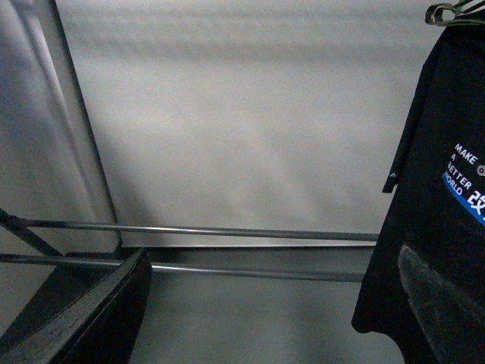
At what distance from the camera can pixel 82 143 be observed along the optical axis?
1211mm

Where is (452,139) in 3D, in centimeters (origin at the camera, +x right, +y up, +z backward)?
(36.6, 8.1, -52.1)

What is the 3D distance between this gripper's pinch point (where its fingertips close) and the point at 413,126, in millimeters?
610

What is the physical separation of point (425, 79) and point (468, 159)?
0.17 meters

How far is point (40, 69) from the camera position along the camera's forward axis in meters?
1.04

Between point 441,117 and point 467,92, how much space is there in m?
0.06

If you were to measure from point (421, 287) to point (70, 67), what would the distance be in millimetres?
1313

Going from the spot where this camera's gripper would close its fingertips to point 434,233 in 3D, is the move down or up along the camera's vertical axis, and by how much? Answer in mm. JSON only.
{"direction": "down", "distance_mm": 71}

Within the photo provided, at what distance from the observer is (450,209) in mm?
534

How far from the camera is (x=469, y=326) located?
72 mm

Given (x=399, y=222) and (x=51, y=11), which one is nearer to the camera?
(x=399, y=222)

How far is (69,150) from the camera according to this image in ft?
3.94

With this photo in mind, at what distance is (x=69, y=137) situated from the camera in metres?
1.17

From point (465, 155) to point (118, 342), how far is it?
0.58 metres

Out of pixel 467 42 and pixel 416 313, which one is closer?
pixel 416 313

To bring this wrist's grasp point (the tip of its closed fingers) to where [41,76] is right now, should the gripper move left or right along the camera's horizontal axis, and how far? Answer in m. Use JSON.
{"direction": "left", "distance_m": 0.717}

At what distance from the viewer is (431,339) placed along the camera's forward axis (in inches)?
3.34

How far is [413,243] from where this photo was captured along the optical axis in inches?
24.91

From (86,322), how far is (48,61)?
1.23 metres

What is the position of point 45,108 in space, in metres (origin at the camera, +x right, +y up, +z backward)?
(-0.734, 0.286, -1.114)

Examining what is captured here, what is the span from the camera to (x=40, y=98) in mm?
1092

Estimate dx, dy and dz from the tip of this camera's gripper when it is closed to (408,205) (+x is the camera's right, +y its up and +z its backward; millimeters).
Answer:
(338, -20, -525)

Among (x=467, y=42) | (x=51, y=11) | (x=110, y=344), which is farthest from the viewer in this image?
(x=51, y=11)

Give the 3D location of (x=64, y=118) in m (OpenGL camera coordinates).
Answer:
(-0.671, 0.253, -1.128)

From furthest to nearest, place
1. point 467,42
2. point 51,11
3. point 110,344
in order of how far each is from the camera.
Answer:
point 51,11 → point 467,42 → point 110,344

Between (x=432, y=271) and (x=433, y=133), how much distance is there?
0.57m

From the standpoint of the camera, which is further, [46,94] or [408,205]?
[46,94]
